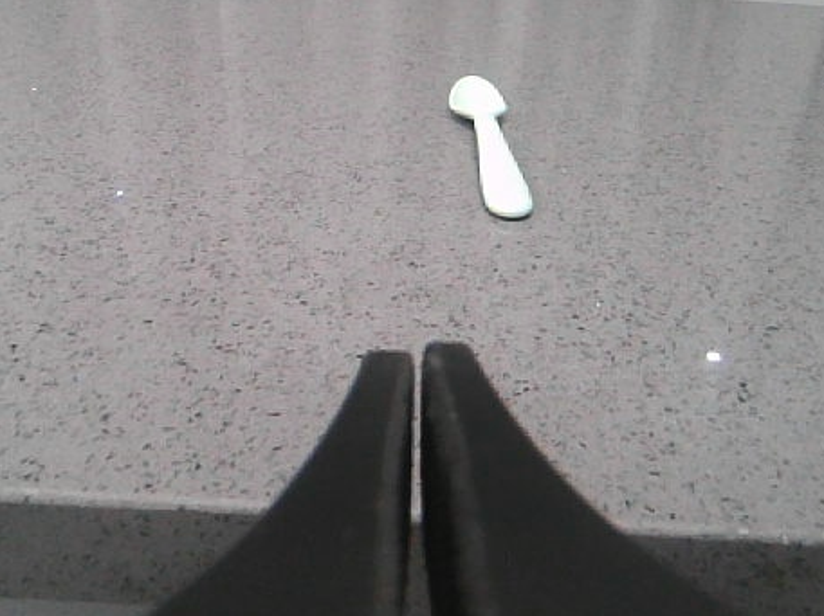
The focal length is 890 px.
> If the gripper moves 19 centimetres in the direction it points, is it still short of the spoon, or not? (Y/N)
Y
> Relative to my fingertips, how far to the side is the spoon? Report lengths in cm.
4.6 centimetres to the right, more or less.
